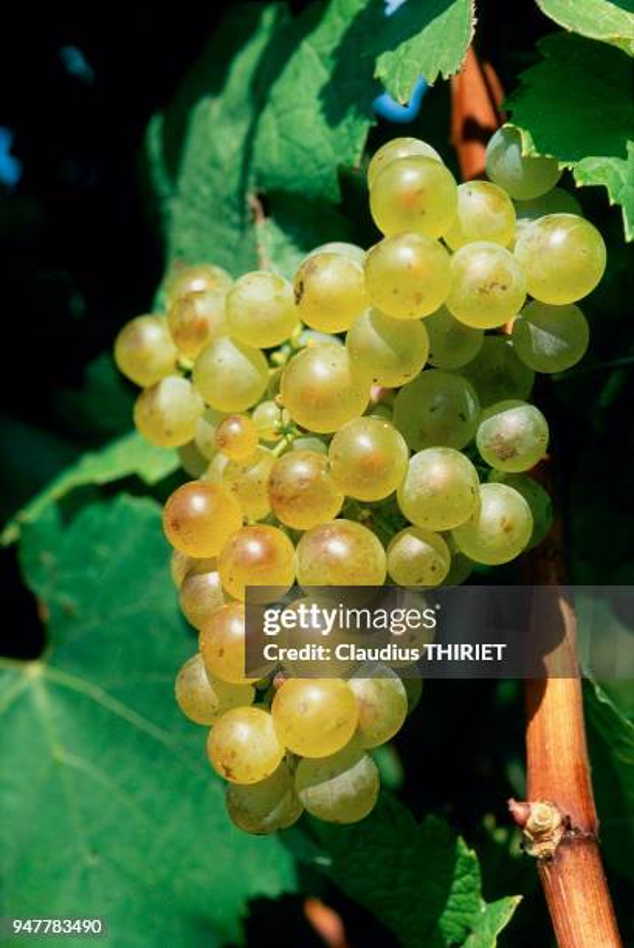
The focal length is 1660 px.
**How much is the width of the yellow grape located at (315, 716)? Measure in centimeters. Number only.**
1.5

**width of the bunch of grapes? Measure in centimeters. Number only.**
8.2

**What would you say the width of the green grape located at (340, 555) is? Measure in centimeters. Number only.**
1.5

**What's the overall length of the bunch of grapes? Measure in centimeters. Number only.**
13.0

**Compare the green leaf located at (410, 875) with the green grape located at (340, 555): which one is closer to the camera?**
green grape

